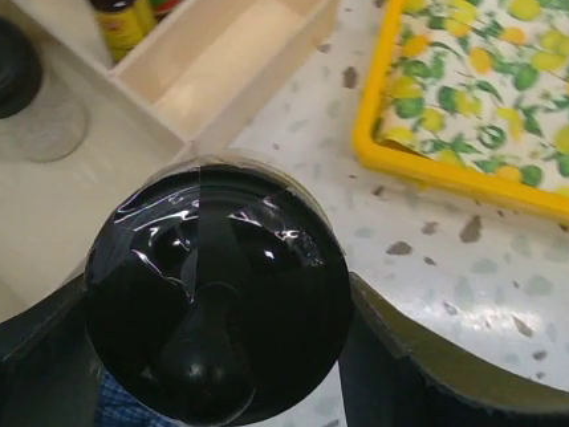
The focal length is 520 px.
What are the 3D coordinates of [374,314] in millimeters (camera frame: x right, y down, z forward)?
(19, 21, 110)

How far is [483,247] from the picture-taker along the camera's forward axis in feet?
1.33

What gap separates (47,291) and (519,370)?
35.1 cm

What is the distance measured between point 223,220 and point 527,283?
0.35 m

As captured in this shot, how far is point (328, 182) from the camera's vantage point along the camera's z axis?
411 mm

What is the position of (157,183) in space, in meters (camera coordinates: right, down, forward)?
(-0.029, -0.007, 0.118)

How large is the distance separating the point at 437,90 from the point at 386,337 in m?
0.34

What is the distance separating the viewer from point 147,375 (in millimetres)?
116

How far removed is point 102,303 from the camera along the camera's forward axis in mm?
116

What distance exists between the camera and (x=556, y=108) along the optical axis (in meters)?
0.39

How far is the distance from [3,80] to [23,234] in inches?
5.29

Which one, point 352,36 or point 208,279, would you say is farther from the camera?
point 352,36

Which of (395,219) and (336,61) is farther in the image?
(336,61)

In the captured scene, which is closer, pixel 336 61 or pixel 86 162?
pixel 86 162

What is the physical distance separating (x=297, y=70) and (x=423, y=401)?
38.5 centimetres

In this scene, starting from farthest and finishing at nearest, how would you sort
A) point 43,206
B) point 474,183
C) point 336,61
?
point 336,61 > point 43,206 > point 474,183

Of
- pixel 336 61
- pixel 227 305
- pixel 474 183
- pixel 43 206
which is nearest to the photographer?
pixel 227 305

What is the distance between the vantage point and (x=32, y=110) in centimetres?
32.7

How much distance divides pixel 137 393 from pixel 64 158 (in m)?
0.33

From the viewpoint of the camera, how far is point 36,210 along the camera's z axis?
38.9 cm

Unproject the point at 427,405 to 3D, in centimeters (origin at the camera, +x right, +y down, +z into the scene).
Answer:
(2.0, 2.7, 7.4)

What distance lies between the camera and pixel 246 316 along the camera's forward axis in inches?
4.55

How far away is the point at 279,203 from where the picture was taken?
0.382ft
